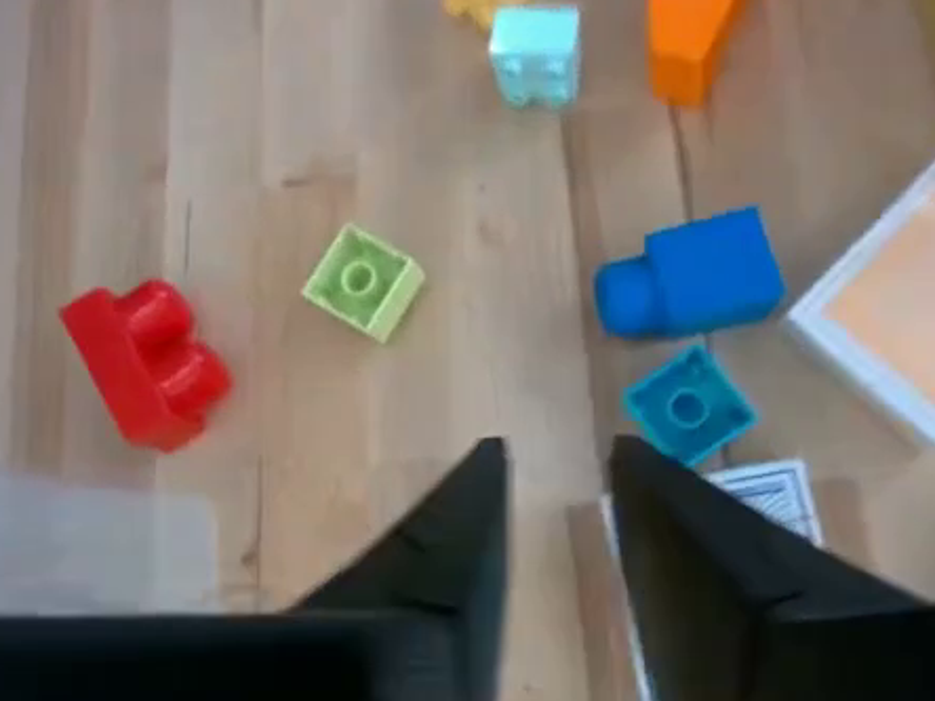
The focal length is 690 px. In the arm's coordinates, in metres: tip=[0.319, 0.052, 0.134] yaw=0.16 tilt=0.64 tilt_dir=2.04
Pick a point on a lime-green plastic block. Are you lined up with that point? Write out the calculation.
Lime-green plastic block: at (367, 278)
Spot straight below the gripper: (622, 502)
Error right in the image ≈ -0.092 m
Error up in the image ≈ 0.083 m
Image right, in the arm's axes = (cos(yaw), sin(yaw)) = (cos(0.16), sin(0.16)) = (0.987, 0.159)
Image up, in the arm's axes = (-sin(yaw), cos(yaw)) = (-0.159, 0.987)
Move = error right × image right + error up × image up = -0.092 × (0.987, 0.159) + 0.083 × (-0.159, 0.987) = (-0.104, 0.067) m
New position = tip + move = (0.319, 0.052) + (-0.104, 0.067) = (0.215, 0.119) m
Length of the move = √((-0.104)² + 0.067²) = 0.124 m
Lined up (within 0.02 m)? 0.124 ≥ 0.02, so no
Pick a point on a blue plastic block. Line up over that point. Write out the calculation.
Blue plastic block: at (700, 287)
Spot straight below the gripper: (622, 502)
Error right in the image ≈ 0.029 m
Error up in the image ≈ 0.068 m
Image right, in the arm's axes = (cos(yaw), sin(yaw)) = (cos(0.16), sin(0.16)) = (0.987, 0.159)
Image up, in the arm's axes = (-sin(yaw), cos(yaw)) = (-0.159, 0.987)
Move = error right × image right + error up × image up = 0.029 × (0.987, 0.159) + 0.068 × (-0.159, 0.987) = (0.018, 0.072) m
New position = tip + move = (0.319, 0.052) + (0.018, 0.072) = (0.337, 0.124) m
Length of the move = √(0.018² + 0.072²) = 0.074 m
Lined up before moving (within 0.02 m)? 0.074 ≥ 0.02, so no
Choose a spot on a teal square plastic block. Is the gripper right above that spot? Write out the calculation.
Teal square plastic block: at (535, 32)
Spot straight below the gripper: (622, 502)
Error right in the image ≈ -0.023 m
Error up in the image ≈ 0.169 m
Image right, in the arm's axes = (cos(yaw), sin(yaw)) = (cos(0.16), sin(0.16)) = (0.987, 0.159)
Image up, in the arm's axes = (-sin(yaw), cos(yaw)) = (-0.159, 0.987)
Move = error right × image right + error up × image up = -0.023 × (0.987, 0.159) + 0.169 × (-0.159, 0.987) = (-0.050, 0.163) m
New position = tip + move = (0.319, 0.052) + (-0.050, 0.163) = (0.269, 0.215) m
Length of the move = √((-0.050)² + 0.163²) = 0.170 m
Lined up (within 0.02 m)? 0.170 ≥ 0.02, so no
